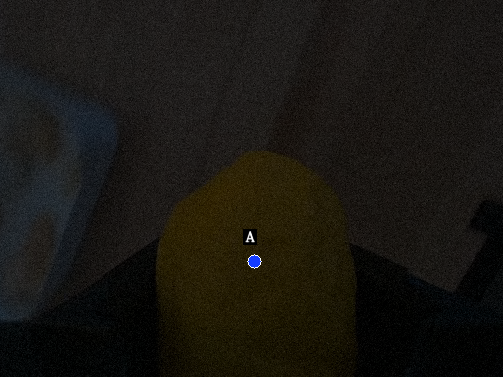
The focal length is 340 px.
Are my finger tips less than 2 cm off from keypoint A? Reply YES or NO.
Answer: NO
